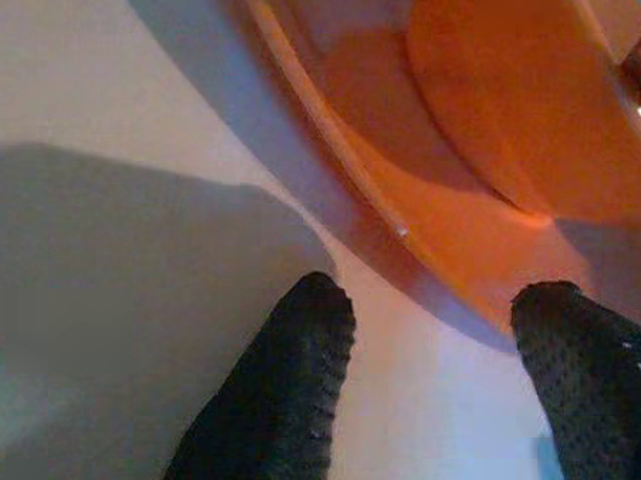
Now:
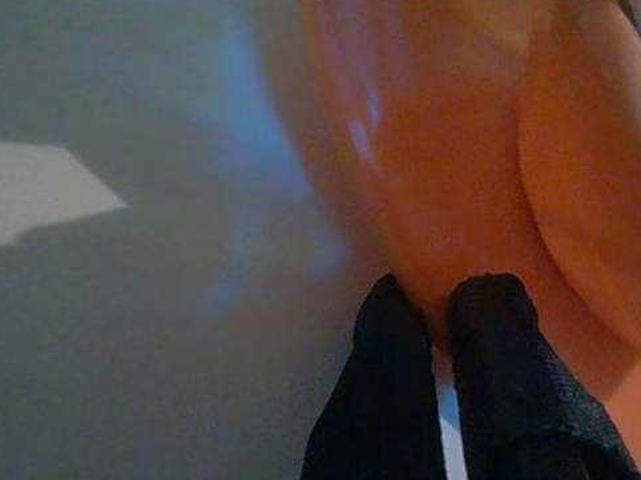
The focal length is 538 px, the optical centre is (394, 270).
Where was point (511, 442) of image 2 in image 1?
on the gripper
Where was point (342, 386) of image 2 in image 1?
on the gripper
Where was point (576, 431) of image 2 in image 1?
on the gripper
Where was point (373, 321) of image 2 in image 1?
on the gripper
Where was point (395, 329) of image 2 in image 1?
on the gripper
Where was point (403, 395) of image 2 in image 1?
on the gripper
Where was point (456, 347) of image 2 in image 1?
on the gripper
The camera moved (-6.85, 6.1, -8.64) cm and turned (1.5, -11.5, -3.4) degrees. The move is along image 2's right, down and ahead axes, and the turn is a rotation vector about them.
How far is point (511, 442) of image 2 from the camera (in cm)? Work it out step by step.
Match in image 1: it moves with the camera, so can't triangulate
Estimated depth ≈ 6.3 cm
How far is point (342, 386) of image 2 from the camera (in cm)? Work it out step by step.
Match in image 1: it moves with the camera, so can't triangulate
Estimated depth ≈ 7.2 cm
